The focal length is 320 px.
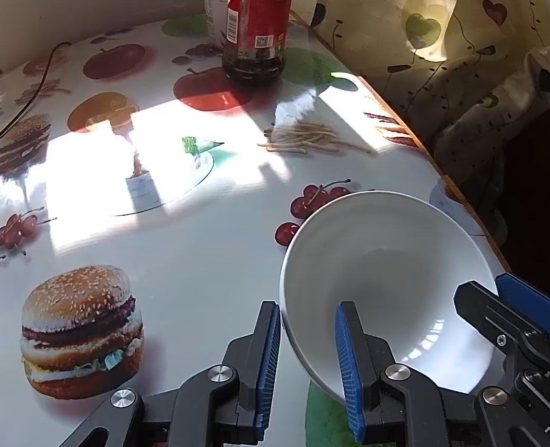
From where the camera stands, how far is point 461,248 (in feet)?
0.484

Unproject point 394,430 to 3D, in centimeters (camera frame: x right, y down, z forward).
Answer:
(2.7, 4.9, 6.0)

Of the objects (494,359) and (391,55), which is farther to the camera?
(391,55)

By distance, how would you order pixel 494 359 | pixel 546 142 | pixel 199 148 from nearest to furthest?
pixel 494 359
pixel 199 148
pixel 546 142

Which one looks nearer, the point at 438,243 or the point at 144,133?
the point at 438,243

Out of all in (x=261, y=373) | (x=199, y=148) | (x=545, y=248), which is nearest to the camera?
(x=261, y=373)

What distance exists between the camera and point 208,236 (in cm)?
20.7

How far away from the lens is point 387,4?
339 millimetres

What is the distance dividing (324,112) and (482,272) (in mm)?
206

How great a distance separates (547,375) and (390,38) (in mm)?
436

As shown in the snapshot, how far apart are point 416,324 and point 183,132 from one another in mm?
226

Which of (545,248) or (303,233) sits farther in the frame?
(545,248)

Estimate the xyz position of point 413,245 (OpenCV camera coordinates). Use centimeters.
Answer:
(7.2, 1.1, 15.5)

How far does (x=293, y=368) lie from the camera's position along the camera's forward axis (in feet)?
0.546

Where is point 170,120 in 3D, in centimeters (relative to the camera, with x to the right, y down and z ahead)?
(-9.5, -9.1, 26.5)

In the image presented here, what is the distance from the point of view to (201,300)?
7.22 inches

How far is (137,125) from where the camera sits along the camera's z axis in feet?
0.851

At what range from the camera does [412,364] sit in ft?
0.459

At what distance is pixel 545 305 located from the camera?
115 mm

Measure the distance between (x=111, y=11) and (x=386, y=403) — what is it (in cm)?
53.6

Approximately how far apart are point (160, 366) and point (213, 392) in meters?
0.107

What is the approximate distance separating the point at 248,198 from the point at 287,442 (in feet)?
0.524

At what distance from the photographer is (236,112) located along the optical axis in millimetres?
277
